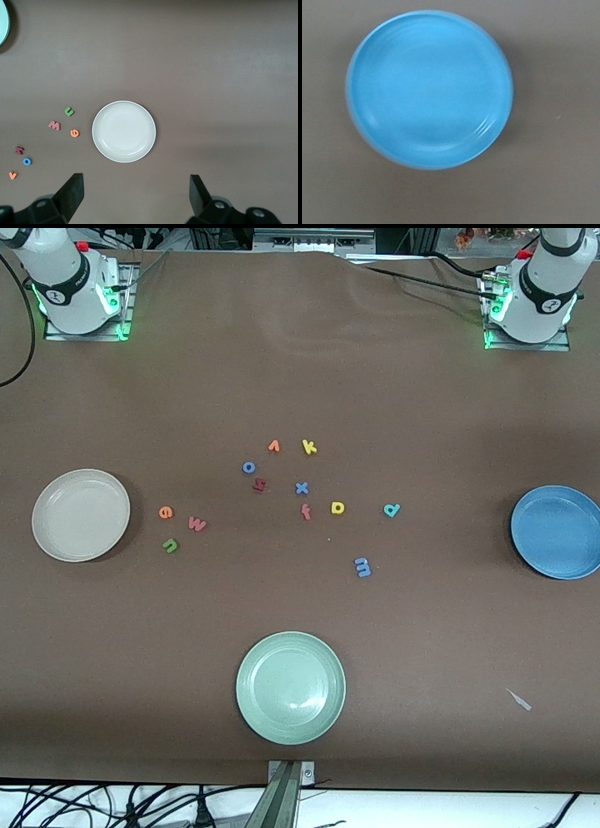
The range from the camera to point 382,50 is 17.8 in.
As far as I can tell, point 482,66 is 17.9 in from the camera.
From the blue plate seen at 430,90 to point 376,151 it is 4.6 in.
When point 453,29 and point 376,151 are compared by camera distance, the farther is point 376,151.
In camera coordinates, the blue plate seen at 430,90 has a depth of 18.5 in.
Along the camera's viewing axis, point 537,146 is 19.6 in out.
